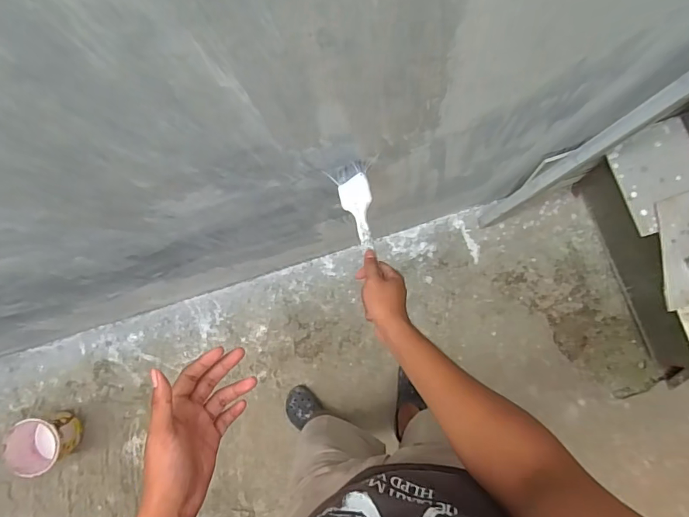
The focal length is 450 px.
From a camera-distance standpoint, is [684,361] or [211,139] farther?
[684,361]

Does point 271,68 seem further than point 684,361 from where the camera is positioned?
No

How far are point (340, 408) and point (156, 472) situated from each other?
1074 mm

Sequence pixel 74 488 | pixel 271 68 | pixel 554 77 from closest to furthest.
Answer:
pixel 271 68
pixel 554 77
pixel 74 488

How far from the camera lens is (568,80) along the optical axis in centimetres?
72.9

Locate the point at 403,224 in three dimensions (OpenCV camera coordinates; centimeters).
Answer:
(19.3, -11.0, 145.2)

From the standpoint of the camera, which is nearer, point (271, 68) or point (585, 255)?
point (271, 68)

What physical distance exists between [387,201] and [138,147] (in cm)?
65.3

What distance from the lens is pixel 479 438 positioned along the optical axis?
0.46m

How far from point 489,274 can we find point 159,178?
1.06m

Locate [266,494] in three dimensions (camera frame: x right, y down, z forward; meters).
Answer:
(-0.246, 0.746, 1.410)

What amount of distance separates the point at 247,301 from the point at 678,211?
1.20 meters

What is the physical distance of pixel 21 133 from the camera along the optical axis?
0.47 m

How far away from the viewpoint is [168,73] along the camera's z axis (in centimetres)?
44.1

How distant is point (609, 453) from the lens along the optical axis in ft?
4.40

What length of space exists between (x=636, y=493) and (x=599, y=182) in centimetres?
91.8

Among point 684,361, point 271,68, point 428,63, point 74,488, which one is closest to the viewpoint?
point 271,68

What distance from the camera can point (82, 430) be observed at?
4.760ft

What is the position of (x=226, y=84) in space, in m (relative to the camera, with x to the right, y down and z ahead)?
(-0.128, -0.189, 0.485)

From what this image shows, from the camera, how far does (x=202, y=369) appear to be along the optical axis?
1.579 ft

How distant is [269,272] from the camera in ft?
4.86

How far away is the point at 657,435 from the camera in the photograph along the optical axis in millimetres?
1320

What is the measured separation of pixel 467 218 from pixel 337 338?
1.860ft
